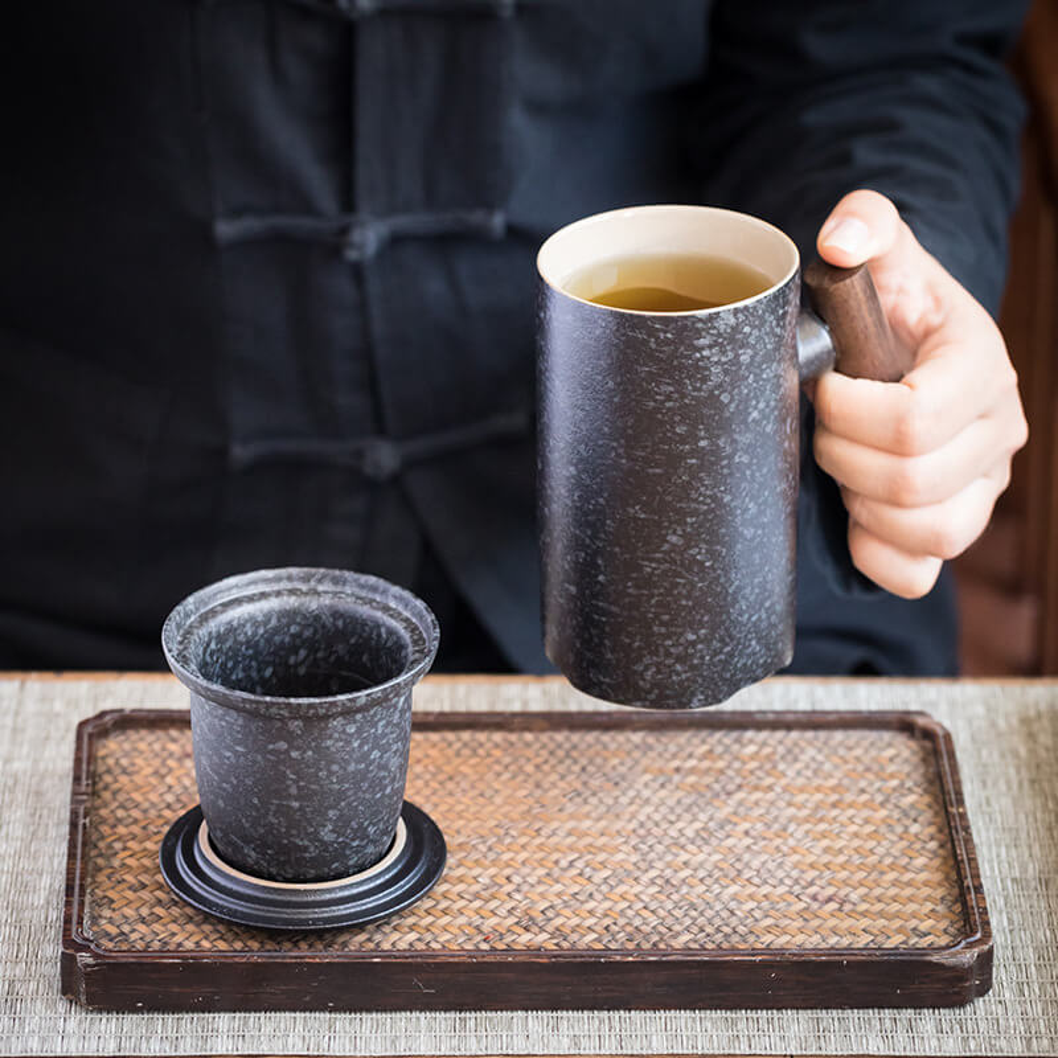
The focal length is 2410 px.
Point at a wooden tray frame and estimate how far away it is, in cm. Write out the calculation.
Position in the image: (530, 967)
Endpoints: (68, 940), (987, 914)
Size in the image = sqrt((987 - 68)^2 + (940 - 914)^2) = 919 px
Physical size: about 27.6 cm
Depth = focal length * physical size / size in the image = 2410 * 27.6 / 919 = 72.4 cm
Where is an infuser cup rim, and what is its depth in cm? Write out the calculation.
Position in the image: (302, 585)
Endpoints: (162, 638), (439, 632)
Size in the image = sqrt((439 - 162)^2 + (638 - 632)^2) = 277 px
Physical size: about 8.5 cm
Depth = focal length * physical size / size in the image = 2410 * 8.5 / 277 = 74.0 cm
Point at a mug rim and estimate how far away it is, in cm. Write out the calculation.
Position in the image: (660, 210)
Endpoints: (538, 253), (798, 255)
Size in the image = sqrt((798 - 538)^2 + (255 - 253)^2) = 260 px
Physical size: about 7.9 cm
Depth = focal length * physical size / size in the image = 2410 * 7.9 / 260 = 73.2 cm
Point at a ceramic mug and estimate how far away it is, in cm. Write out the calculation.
Position in the image: (680, 455)
Endpoints: (644, 705), (720, 209)
Size in the image = sqrt((720 - 644)^2 + (705 - 209)^2) = 502 px
Physical size: about 15.1 cm
Depth = focal length * physical size / size in the image = 2410 * 15.1 / 502 = 72.5 cm
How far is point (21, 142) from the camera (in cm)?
102.6
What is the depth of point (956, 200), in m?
0.964
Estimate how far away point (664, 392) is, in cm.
69.5
